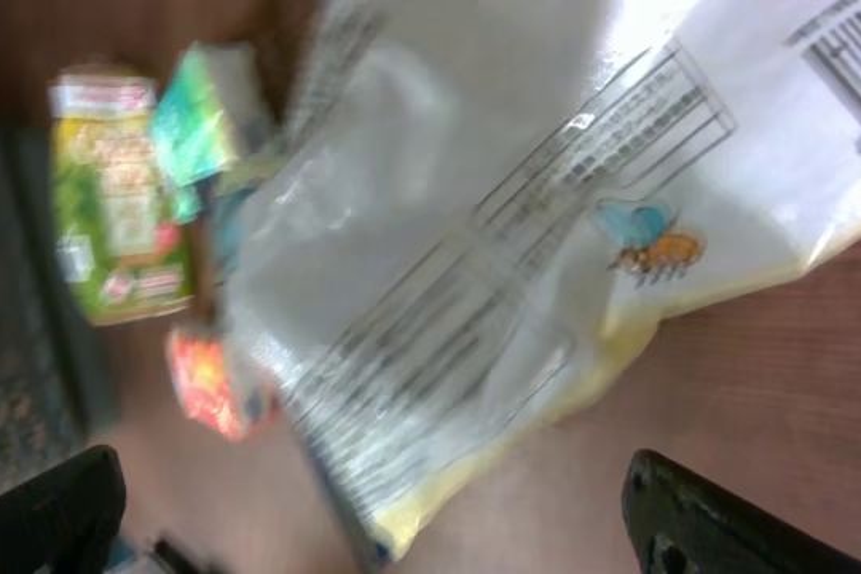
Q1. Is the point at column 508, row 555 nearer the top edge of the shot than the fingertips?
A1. no

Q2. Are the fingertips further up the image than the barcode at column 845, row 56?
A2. no

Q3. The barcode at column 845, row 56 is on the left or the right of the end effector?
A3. right

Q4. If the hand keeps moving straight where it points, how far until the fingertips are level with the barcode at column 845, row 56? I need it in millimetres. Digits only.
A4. 32

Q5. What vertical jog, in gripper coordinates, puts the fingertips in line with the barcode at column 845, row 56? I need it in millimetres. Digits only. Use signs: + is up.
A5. 70

